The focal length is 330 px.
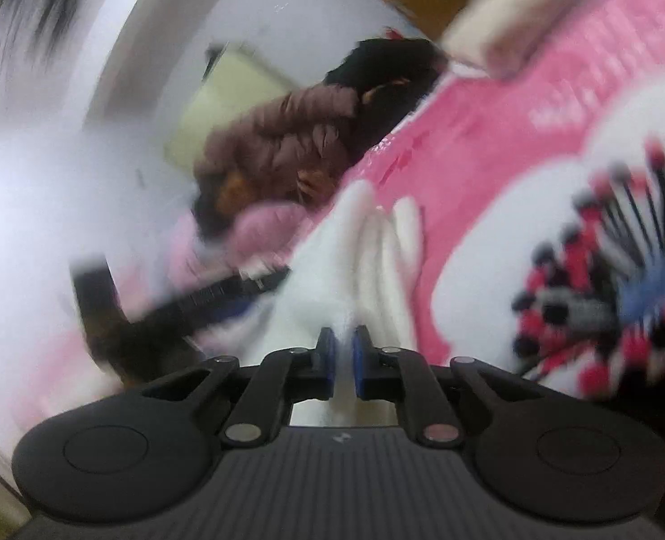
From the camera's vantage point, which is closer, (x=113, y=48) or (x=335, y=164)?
(x=335, y=164)

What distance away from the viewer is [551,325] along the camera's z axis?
0.359 ft

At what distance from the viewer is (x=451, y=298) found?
0.553 ft

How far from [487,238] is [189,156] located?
2.776 metres

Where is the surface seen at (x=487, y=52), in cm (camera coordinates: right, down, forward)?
(18.1, -25.3, 30.4)

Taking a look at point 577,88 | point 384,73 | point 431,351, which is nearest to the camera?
point 431,351

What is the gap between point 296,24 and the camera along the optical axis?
214.5cm

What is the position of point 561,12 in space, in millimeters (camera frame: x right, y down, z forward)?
(277, -310, 244)

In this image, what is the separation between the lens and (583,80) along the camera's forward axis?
0.175 meters

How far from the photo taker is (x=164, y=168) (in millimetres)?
2402

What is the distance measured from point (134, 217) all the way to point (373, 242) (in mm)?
2205

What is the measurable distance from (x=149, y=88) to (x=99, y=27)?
1.042m

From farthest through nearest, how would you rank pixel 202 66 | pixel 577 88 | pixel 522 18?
pixel 202 66
pixel 522 18
pixel 577 88

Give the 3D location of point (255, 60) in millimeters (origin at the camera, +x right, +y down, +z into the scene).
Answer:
(-593, -1573, 2149)

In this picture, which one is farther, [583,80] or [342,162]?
[342,162]

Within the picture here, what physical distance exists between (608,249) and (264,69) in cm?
254.5

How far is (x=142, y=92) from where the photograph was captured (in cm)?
263.5

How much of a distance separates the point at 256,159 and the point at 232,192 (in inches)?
4.98

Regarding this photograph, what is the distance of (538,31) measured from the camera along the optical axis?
269 mm

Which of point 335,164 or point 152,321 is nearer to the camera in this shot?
point 152,321

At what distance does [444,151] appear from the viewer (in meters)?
0.385

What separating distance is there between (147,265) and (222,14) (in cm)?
233.4

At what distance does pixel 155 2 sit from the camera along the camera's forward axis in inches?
69.18
